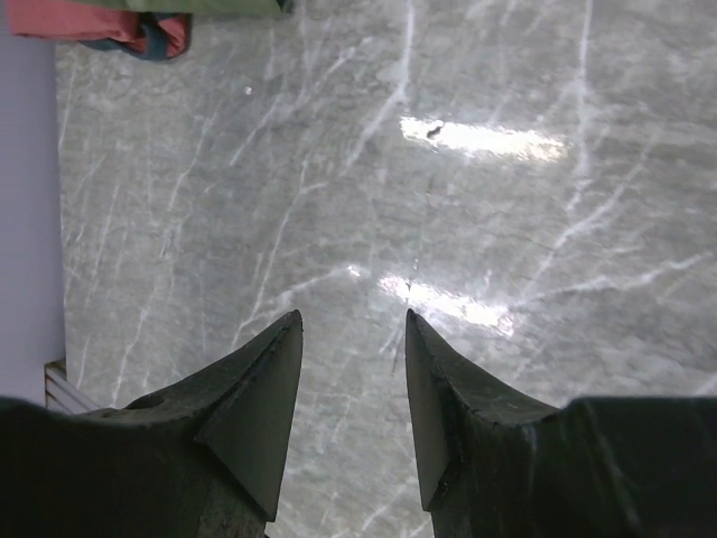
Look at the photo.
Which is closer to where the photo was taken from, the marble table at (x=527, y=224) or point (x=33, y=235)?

Should be the marble table at (x=527, y=224).

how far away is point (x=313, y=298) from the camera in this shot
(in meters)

Maybe 0.369m.

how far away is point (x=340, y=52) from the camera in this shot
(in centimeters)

32.0cm.

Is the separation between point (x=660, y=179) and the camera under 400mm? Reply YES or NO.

YES

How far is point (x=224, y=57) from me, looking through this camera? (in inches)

Close to 14.9in.

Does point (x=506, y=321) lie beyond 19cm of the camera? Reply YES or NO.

YES

